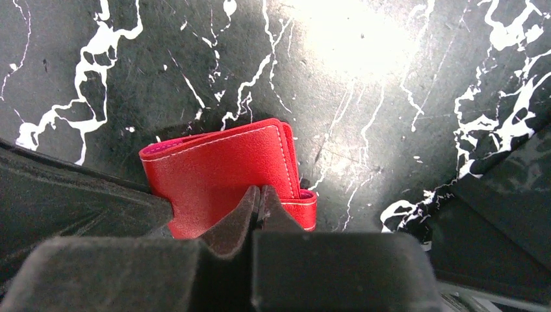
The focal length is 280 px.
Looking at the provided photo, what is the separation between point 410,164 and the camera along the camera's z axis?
0.162 meters

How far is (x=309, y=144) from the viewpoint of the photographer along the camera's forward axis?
157 millimetres

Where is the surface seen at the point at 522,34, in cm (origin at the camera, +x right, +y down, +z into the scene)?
(12.1, -6.1, 13.7)

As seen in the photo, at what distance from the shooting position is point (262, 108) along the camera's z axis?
149mm

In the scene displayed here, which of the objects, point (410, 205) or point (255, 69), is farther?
point (410, 205)

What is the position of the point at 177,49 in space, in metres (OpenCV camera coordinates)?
(-0.048, -0.053, 0.137)

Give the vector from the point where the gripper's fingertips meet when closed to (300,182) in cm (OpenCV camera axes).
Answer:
(2.2, -0.3, 1.7)

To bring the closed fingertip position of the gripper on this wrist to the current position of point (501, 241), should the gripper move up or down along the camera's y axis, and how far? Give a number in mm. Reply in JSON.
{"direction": "down", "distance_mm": 20}

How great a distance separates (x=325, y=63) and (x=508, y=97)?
0.100 metres

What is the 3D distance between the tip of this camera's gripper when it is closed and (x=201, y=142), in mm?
40

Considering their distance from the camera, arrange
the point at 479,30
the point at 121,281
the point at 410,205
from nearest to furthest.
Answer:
the point at 121,281, the point at 479,30, the point at 410,205

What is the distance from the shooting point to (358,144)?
15.7 centimetres

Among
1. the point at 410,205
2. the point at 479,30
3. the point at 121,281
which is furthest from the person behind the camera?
the point at 410,205

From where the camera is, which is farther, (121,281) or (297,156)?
(297,156)

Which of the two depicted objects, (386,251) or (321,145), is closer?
(386,251)

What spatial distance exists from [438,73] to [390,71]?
2.5 centimetres

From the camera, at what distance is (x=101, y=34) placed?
133 millimetres

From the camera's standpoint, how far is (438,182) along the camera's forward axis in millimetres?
167

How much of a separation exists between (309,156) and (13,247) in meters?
0.130

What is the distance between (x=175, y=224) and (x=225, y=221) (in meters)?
0.075

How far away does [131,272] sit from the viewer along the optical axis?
31 millimetres

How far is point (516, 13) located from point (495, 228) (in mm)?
103

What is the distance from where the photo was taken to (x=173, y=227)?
15.6 cm

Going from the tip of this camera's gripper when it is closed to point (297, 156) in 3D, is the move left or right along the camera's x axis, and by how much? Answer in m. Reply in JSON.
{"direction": "right", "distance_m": 0.020}

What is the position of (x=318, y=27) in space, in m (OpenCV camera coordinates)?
(0.020, -0.063, 0.134)

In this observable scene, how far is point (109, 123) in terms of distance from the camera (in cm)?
15.0

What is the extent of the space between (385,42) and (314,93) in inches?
1.65
